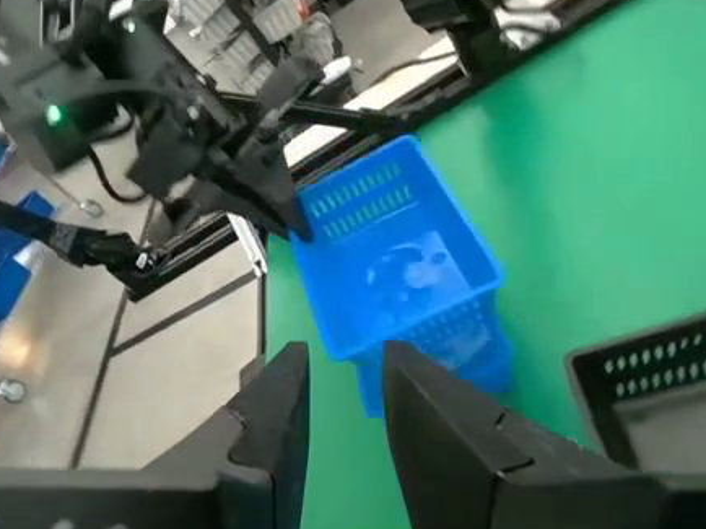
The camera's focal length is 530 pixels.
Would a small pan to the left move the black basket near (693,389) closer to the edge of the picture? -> yes
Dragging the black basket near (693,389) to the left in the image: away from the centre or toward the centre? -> toward the centre
